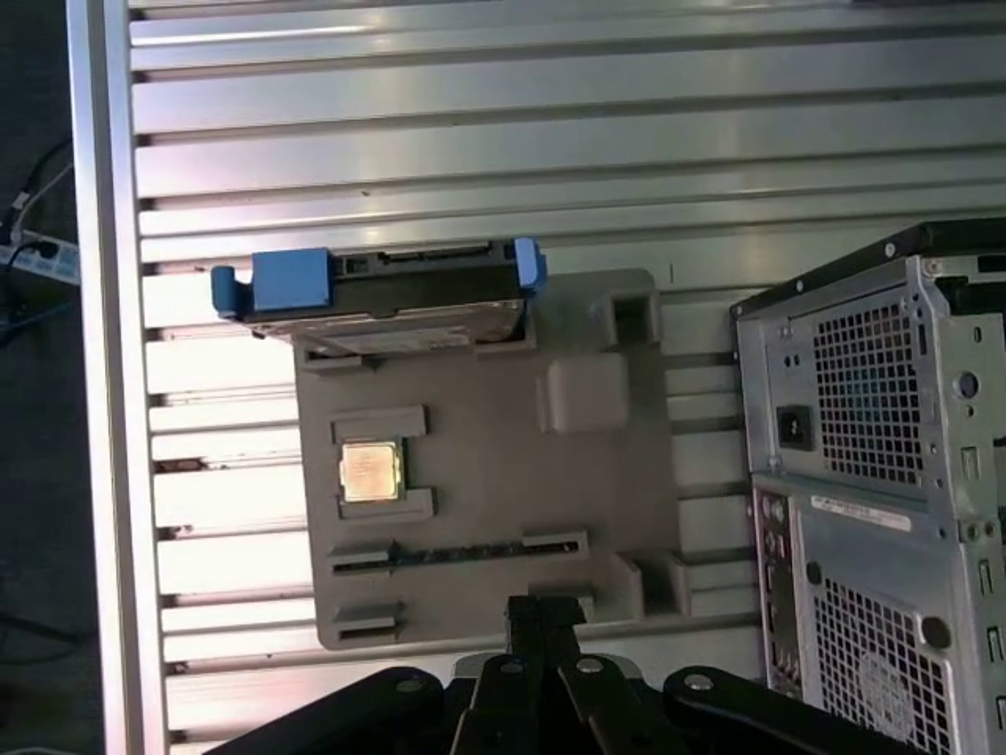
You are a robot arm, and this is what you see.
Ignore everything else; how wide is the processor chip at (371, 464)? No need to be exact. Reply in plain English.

The processor chip at (371, 464): about 3 centimetres.

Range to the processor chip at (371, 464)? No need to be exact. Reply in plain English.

Close to 35 centimetres.

